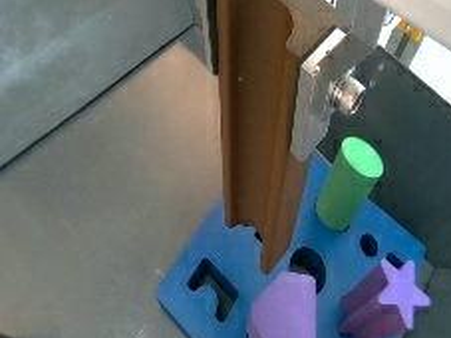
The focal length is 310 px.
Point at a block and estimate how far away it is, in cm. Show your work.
Position in the image: (281, 323)
Edges: (249, 324), (314, 324)
Apparent size = 314 - 249 = 65 px
Physical size ~ 5.0 cm
Depth = focal length * physical size / apparent size = 310 * 5.0 / 65 = 23.8 cm
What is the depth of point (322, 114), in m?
0.122
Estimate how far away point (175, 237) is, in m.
0.408
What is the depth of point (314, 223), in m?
0.379
